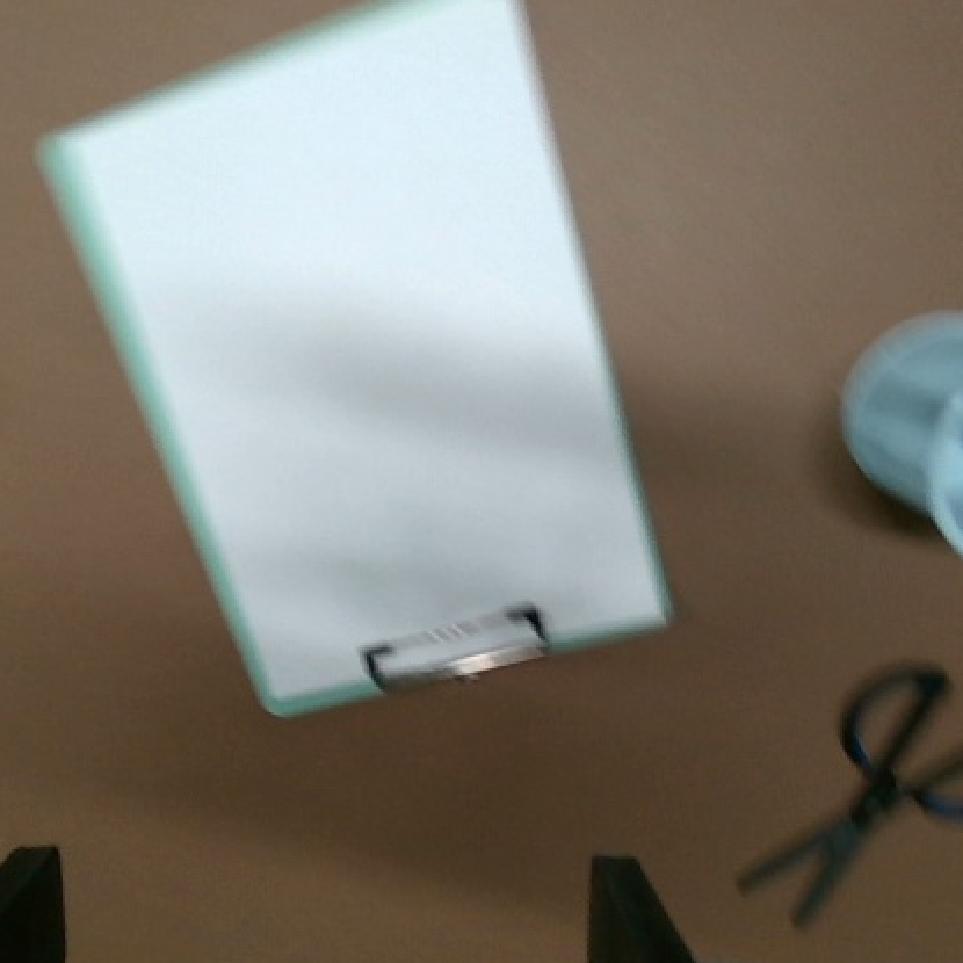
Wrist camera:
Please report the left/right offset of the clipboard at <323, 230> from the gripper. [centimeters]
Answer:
left: 1.9
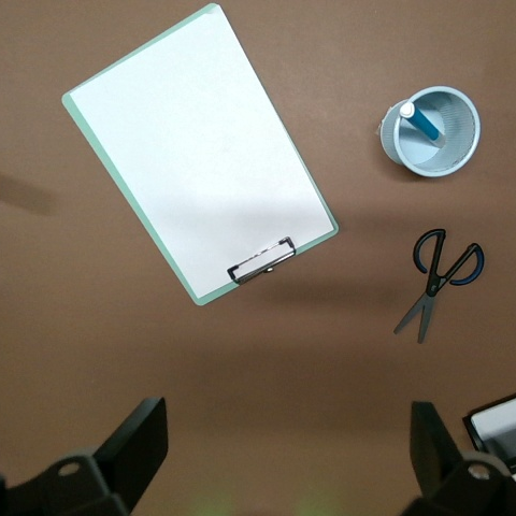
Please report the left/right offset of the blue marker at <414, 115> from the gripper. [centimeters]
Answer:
right: 10.9
